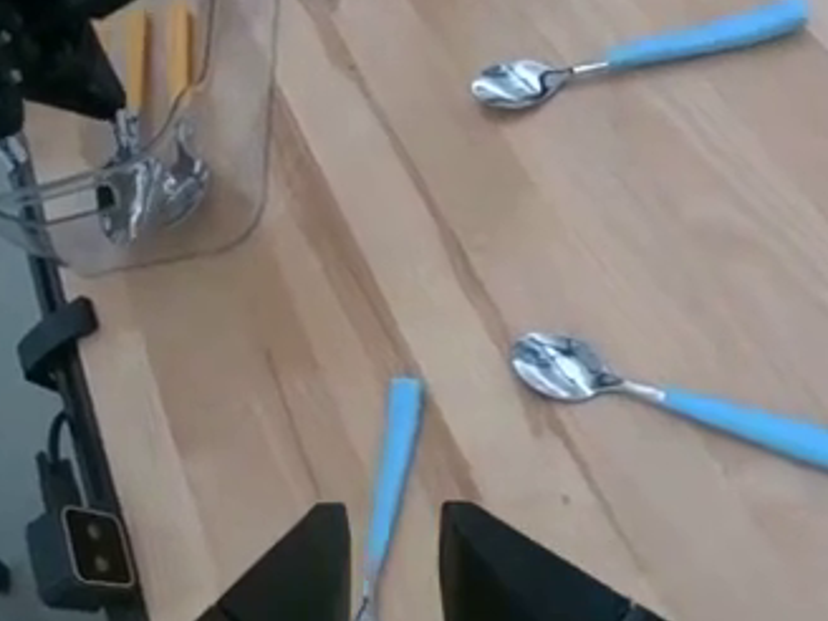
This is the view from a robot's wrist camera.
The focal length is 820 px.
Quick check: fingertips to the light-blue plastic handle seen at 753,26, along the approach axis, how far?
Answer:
The light-blue plastic handle seen at 753,26: 32.3 cm.
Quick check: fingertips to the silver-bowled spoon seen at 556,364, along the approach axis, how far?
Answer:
The silver-bowled spoon seen at 556,364: 25.2 cm.
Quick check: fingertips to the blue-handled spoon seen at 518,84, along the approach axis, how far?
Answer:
The blue-handled spoon seen at 518,84: 35.4 cm.
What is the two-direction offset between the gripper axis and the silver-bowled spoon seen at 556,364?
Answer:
You'd move 9.9 cm to the right and 6.0 cm down.
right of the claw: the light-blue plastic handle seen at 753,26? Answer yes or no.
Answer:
yes
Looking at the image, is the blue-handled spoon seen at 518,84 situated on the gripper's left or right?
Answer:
Going by the photo, right.
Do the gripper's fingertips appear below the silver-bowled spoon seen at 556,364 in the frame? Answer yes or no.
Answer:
Yes.
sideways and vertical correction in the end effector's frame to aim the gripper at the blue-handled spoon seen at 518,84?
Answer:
To center the blue-handled spoon seen at 518,84 on the tool axis, the gripper moves 9.6 cm to the right and 5.9 cm up.
